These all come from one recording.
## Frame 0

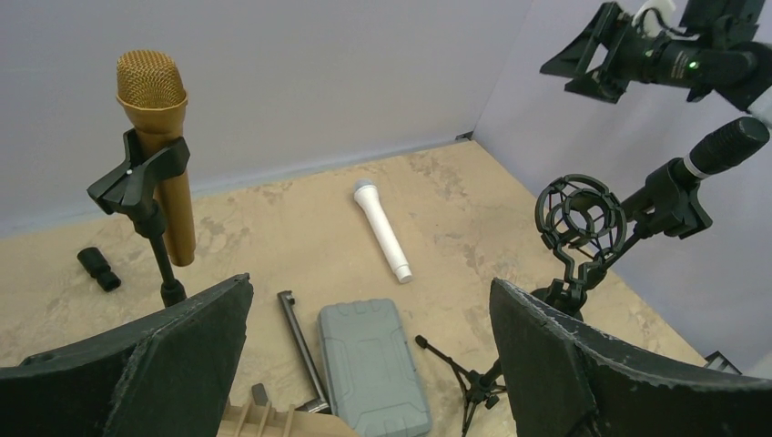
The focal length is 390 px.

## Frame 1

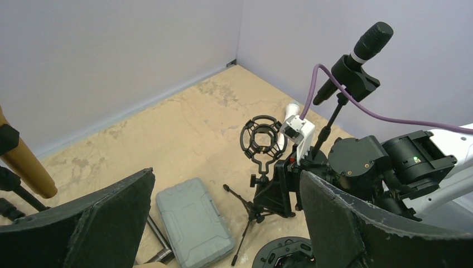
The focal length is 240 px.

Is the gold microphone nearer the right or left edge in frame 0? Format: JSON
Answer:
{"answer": "left"}
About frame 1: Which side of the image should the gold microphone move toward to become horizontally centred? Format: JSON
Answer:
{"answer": "right"}
